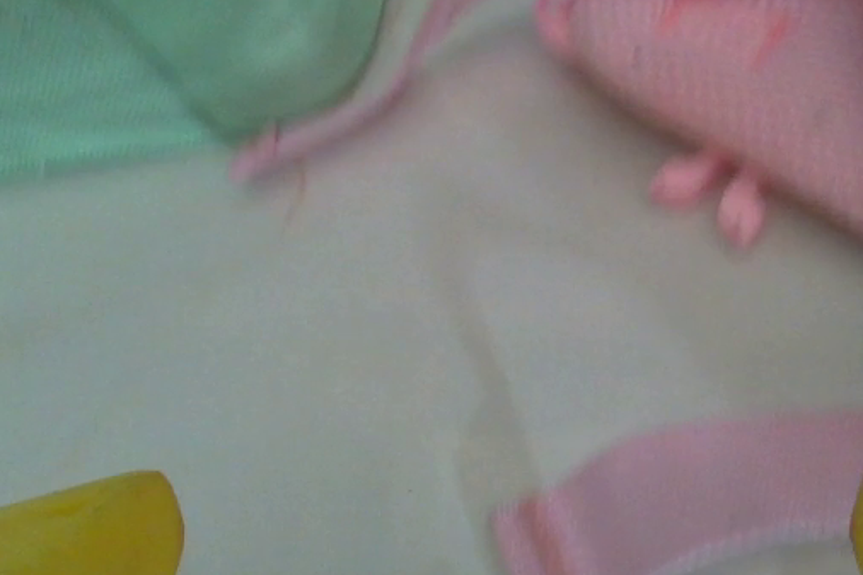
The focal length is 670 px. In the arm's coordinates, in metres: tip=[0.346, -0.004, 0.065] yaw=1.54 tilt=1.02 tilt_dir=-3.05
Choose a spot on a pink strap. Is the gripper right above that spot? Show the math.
Pink strap: pixel (723, 497)
Spot straight below the gripper: (567, 552)
Offset right in the picture ≈ 0.033 m
Offset up in the picture ≈ 0.009 m
Picture right, in the arm's axes = (cos(yaw), sin(yaw)) = (cos(1.54), sin(1.54)) = (0.031, 1.000)
Picture up, in the arm's axes = (-sin(yaw), cos(yaw)) = (-1.000, 0.031)
Move = offset right × picture right + offset up × picture up = 0.033 × (0.031, 1.000) + 0.009 × (-1.000, 0.031) = (-0.008, 0.033) m
Target = tip + move = (0.346, -0.004) + (-0.008, 0.033) = (0.338, 0.029) m
Distance to move = √((-0.008)² + 0.033²) = 0.034 m
Lined up (within 0.02 m)? 0.034 ≥ 0.02, so no
